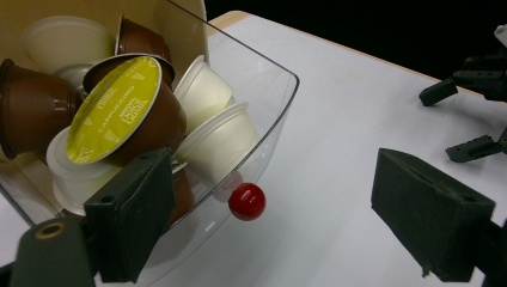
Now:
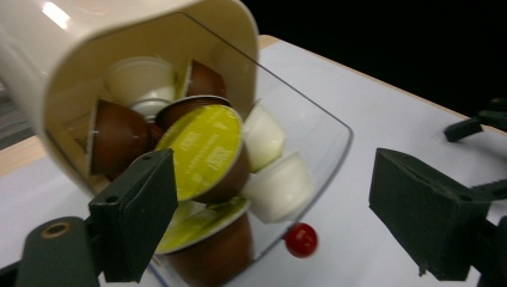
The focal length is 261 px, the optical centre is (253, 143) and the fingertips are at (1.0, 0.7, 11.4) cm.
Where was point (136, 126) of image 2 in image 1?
[61, 96]
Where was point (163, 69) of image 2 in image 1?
[94, 32]
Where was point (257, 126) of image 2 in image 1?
[196, 82]
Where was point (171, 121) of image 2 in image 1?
[95, 83]
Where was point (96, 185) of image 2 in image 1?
[25, 168]
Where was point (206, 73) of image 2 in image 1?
[142, 33]
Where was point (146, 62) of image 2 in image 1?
[70, 23]
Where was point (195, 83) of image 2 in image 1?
[128, 43]
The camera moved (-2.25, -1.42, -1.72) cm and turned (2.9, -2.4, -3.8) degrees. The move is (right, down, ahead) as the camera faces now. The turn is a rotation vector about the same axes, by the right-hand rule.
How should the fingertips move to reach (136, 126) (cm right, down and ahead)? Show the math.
Match in image 1: (61, 96)
Lens distortion: small
With the camera's turn undone = (61, 96) rotated by (-2.9, 2.4, 3.8) degrees = (82, 99)
Shift in x = 82 - 136 = -54 px
Pixels from centre = 82 - 253 = -171 px
Depth = (focal length * move right - pixels from centre * move ahead) / shift = (261 * (-2.25) - (-171) * (-1.72)) / (-54) = (-587.25 - 294.12) / (-54) = -881.37 / (-54) = 16.3 cm
Right of the camera = (x - centre x) * depth / focal length = (136 - 253) * 16.3 / 261 = -7.3 cm
Down from the camera = (y - centre y) * depth / focal length = (126 - 143) * 16.3 / 261 = -1.1 cm
From the fingertips = (right, down, depth) - fingertips = (-7.3, -1.1, 16.3) - (1.0, 0.7, 11.4) = (-8.3, -1.8, 4.9) cm
Would the fingertips close on that exact spot? no
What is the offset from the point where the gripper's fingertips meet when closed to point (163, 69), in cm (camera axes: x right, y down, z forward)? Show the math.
Match in image 1: (94, 32)
Lens distortion: small
With the camera's turn undone = (94, 32) rotated by (-2.9, 2.4, 3.8) degrees = (119, 40)
Shift in x = 119 - 163 = -44 px
Pixels from centre = 119 - 253 = -134 px
Depth = (focal length * move right - pixels from centre * move ahead) / shift = (261 * (-2.25) - (-134) * (-1.72)) / (-44) = (-587.25 - 230.48) / (-44) = -817.73 / (-44) = 18.6 cm
Right of the camera = (x - centre x) * depth / focal length = (163 - 253) * 18.6 / 261 = -6.4 cm
Down from the camera = (y - centre y) * depth / focal length = (69 - 143) * 18.6 / 261 = -5.3 cm
From the fingertips = (right, down, depth) - fingertips = (-6.4, -5.3, 18.6) - (1.0, 0.7, 11.4) = (-7.4, -6.0, 7.2) cm
Would the fingertips close on that exact spot? no
